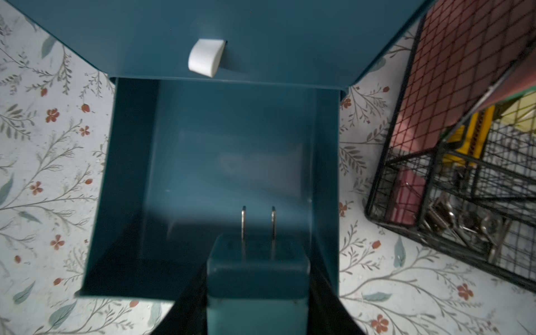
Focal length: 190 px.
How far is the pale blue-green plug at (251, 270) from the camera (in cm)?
7.2
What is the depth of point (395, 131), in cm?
20.6
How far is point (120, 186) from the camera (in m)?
0.17
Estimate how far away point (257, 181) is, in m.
0.20
